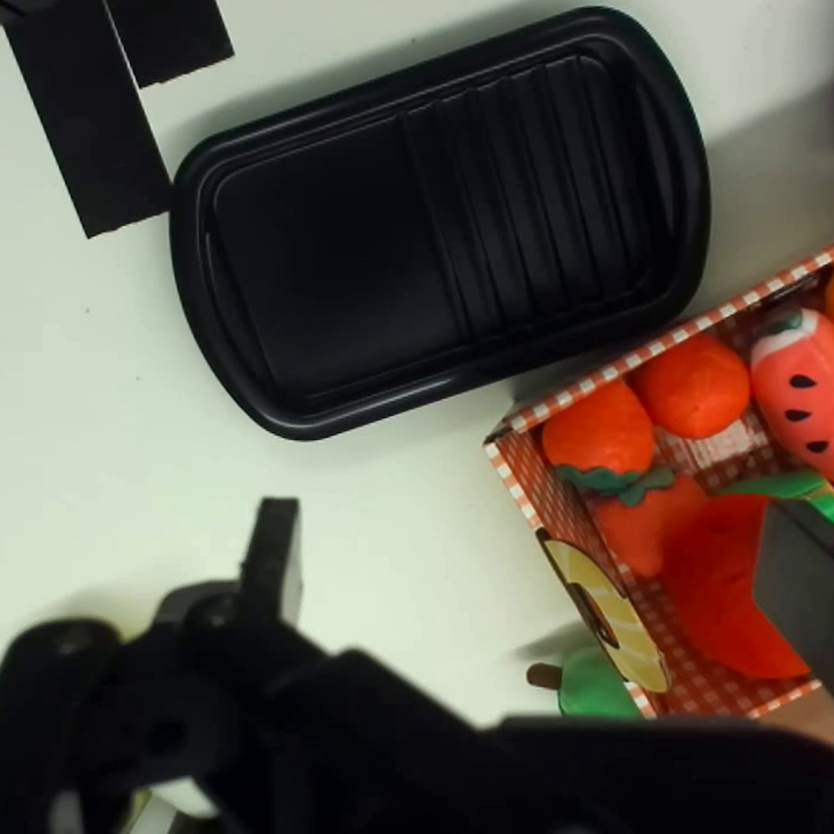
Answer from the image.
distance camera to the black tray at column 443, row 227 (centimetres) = 43.5
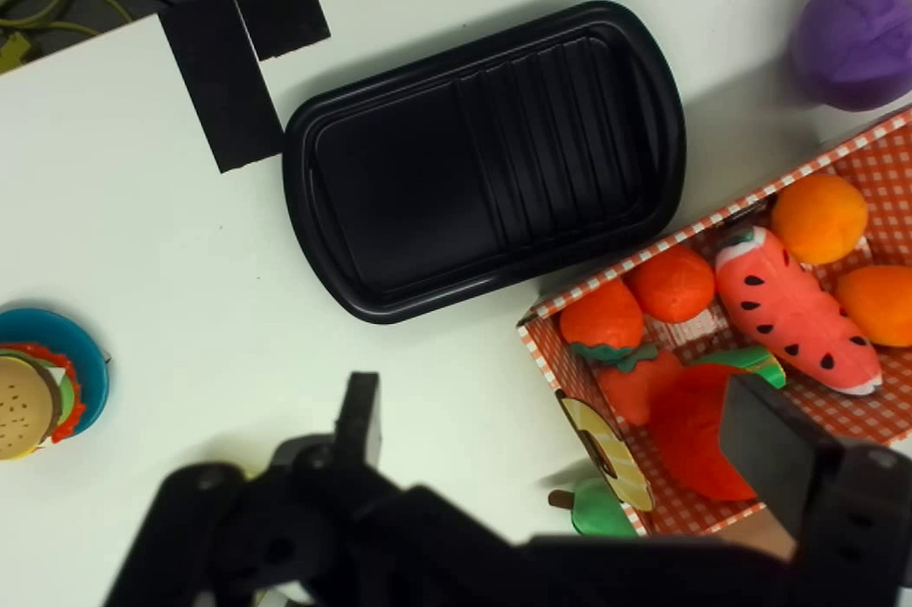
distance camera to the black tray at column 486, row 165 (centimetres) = 43.6
